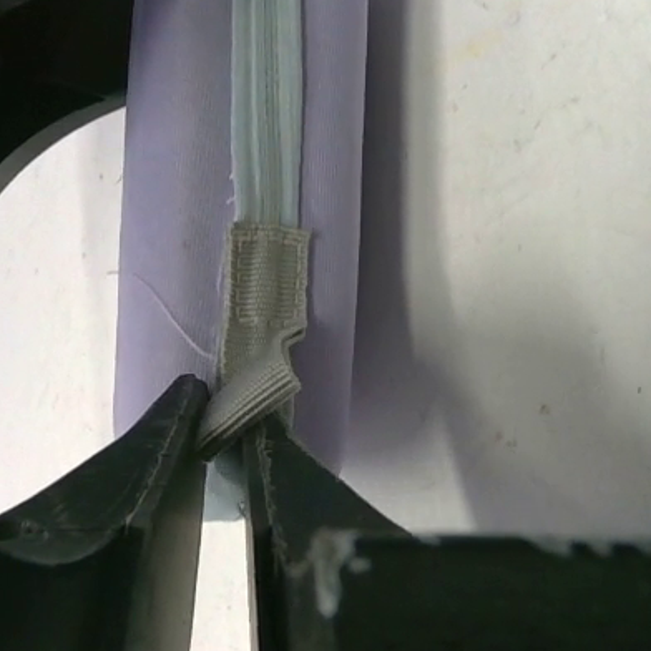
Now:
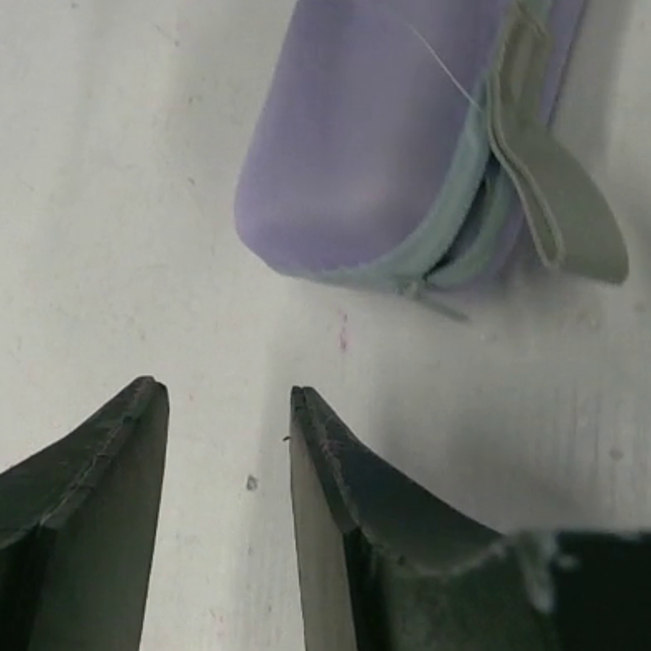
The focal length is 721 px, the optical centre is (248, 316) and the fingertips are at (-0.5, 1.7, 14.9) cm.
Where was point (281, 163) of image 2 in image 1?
[123, 396]
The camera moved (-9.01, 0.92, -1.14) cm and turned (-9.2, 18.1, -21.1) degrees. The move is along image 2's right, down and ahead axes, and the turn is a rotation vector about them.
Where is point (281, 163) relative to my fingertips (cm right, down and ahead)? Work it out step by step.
Match in image 1: (123, 396)
Lens distortion: small
With the camera's turn undone = (123, 396) rotated by (9.2, -18.1, 21.1) degrees = (-131, 182)
Parallax in x = -131 - 281 = -412 px
Pixels from centre = -131 - 248 = -379 px
Depth = (focal length * move right - pixels from centre * move ahead) / parallax = (721 * (-9.01) - (-379) * (-1.14)) / (-412) = (-6496.21 - 432.06) / (-412) = -6928.27 / (-412) = 16.8 cm
Right of the camera = (x - centre x) * depth / focal length = (281 - 248) * 16.8 / 721 = 0.8 cm
Down from the camera = (y - centre y) * depth / focal length = (163 - 316) * 16.8 / 721 = -3.6 cm
Offset = (right, down, depth) - fingertips = (0.8, -3.6, 16.8) - (-0.5, 1.7, 14.9) = (1.3, -5.3, 1.9) cm
Between the fingers? no
